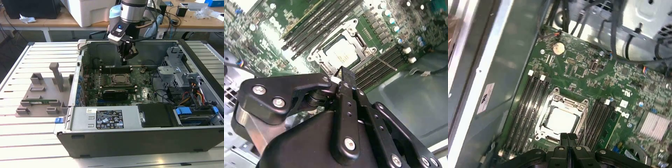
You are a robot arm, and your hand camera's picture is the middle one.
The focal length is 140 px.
what's the real distance the board at pixel column 276, row 40 to the spot at pixel column 357, row 74
A rough figure will do.
=> 15 centimeters
what is distance between the cpu at pixel column 341, row 54 and the spot at pixel column 389, row 96
A rough figure will do.
=> 11 centimeters
how much further is the spot at pixel column 413, row 43 than the spot at pixel column 409, row 133 from the cam
A rough figure will do.
=> 13 centimeters
